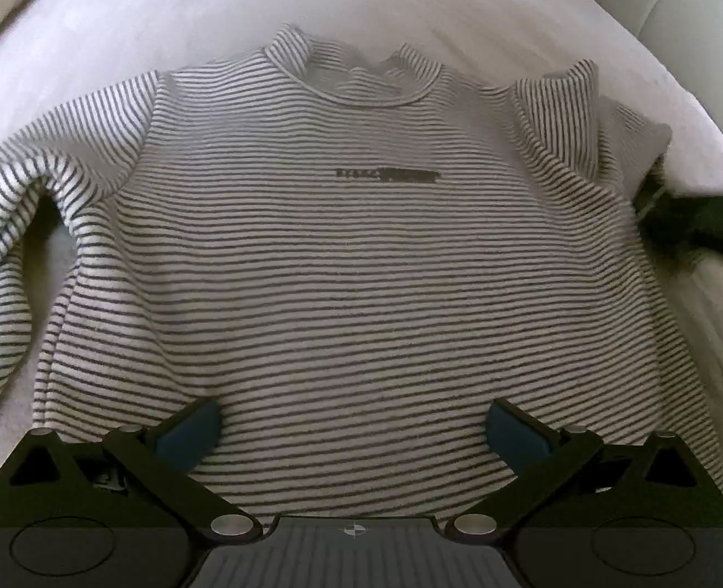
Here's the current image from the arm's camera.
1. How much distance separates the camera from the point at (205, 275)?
Somewhere near 16.0 centimeters.
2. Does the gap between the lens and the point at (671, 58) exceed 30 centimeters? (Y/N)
Y.
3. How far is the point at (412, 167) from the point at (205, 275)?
Looks like 12.4 centimeters.
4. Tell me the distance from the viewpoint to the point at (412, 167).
I'd say 21.8 centimeters.
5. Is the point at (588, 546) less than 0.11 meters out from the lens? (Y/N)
Y.
